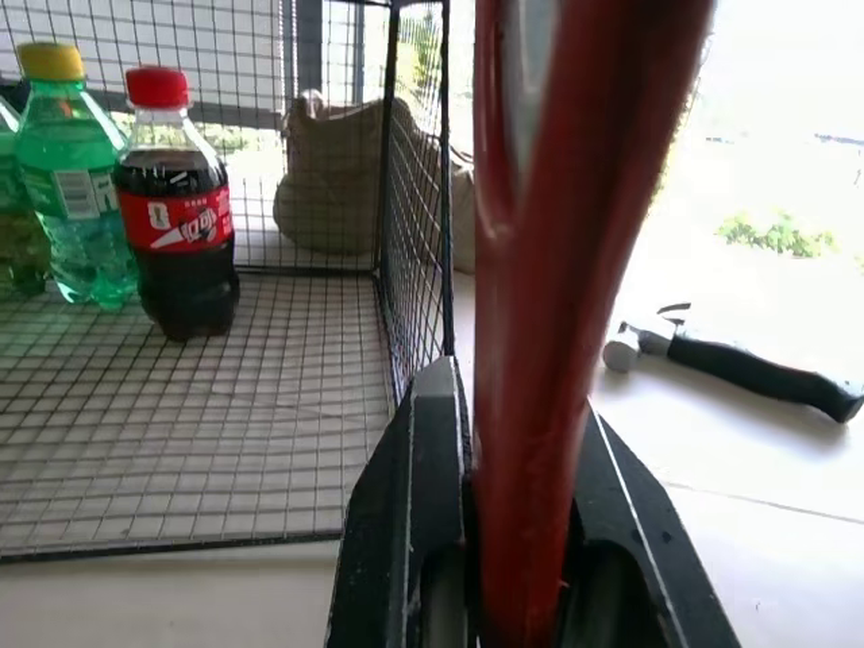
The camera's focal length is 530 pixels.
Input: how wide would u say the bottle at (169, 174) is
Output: 5.7 centimetres.
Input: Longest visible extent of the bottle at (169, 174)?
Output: 15.1 centimetres.
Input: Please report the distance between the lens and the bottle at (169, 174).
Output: 28.0 centimetres.
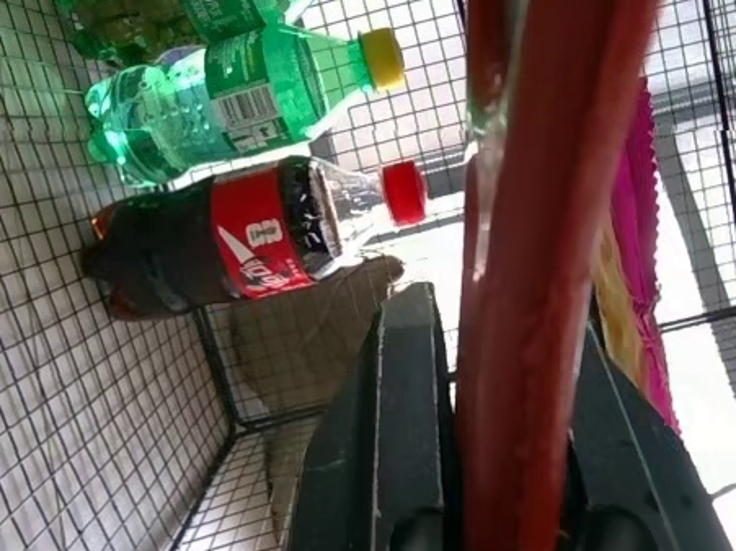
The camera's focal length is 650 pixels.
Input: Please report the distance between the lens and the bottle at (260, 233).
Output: 27.1 centimetres.
